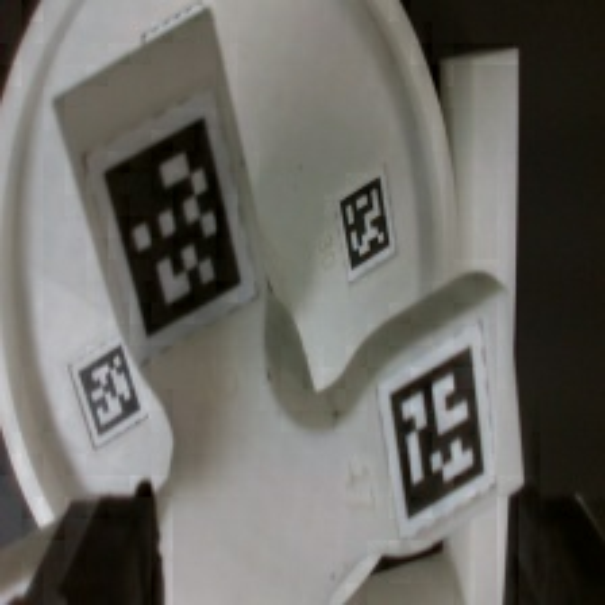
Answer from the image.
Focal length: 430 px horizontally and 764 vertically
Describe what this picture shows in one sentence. A gripper's dark fingers frame a pale rounded object with curved cut-out shapes and several square black-and-white markers on it, against a dark background.
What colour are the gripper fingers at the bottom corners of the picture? Black
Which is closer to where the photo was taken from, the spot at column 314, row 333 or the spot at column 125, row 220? the spot at column 125, row 220
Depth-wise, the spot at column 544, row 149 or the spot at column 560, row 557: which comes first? the spot at column 560, row 557
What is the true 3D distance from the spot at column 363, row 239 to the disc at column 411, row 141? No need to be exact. roughly 3 cm
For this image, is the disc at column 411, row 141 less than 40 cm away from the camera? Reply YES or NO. YES
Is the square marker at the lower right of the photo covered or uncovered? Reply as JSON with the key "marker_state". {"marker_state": "uncovered"}
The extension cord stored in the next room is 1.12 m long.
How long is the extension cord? The extension cord is 1.12 m long.
